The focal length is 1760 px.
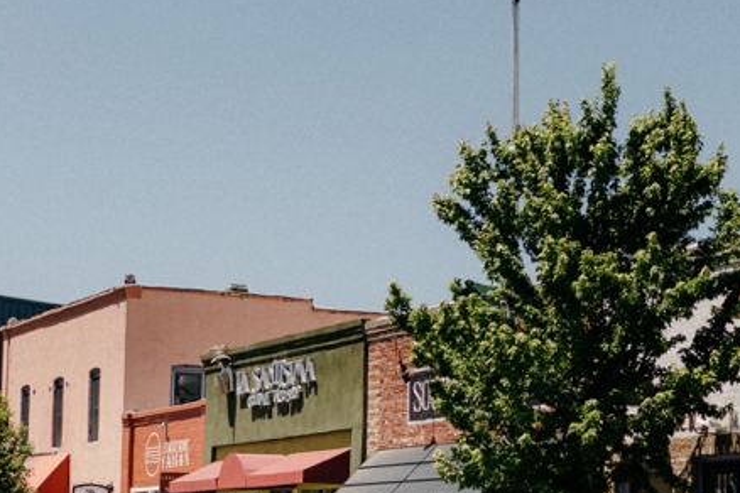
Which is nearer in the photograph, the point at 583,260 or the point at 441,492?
the point at 583,260

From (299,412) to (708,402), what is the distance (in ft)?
41.5

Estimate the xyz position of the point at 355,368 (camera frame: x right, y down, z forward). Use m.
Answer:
(-0.25, 2.11, 30.54)

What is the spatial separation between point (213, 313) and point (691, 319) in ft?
76.3

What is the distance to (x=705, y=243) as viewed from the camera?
2028 cm

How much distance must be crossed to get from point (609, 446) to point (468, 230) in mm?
3084

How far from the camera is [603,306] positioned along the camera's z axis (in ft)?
64.8

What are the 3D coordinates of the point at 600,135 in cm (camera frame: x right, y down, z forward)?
(264, -127, 2017)

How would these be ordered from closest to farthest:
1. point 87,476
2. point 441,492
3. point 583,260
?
point 583,260
point 441,492
point 87,476

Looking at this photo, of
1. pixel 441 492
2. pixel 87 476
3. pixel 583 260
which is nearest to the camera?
pixel 583 260

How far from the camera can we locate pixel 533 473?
19565 millimetres

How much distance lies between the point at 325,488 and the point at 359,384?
273 cm

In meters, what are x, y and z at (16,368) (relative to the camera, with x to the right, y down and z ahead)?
(-9.79, 3.42, 49.90)

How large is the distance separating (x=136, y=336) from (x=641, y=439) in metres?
24.1

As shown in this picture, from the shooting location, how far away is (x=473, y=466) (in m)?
19.8

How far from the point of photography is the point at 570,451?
63.7ft

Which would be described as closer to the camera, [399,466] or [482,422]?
[482,422]

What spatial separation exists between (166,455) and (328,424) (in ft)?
28.8

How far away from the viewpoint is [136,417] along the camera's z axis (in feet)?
135

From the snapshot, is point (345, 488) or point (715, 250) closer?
point (715, 250)

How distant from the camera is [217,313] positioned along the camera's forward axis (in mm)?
44090

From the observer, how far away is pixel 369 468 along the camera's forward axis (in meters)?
28.7

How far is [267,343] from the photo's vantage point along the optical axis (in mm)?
34343
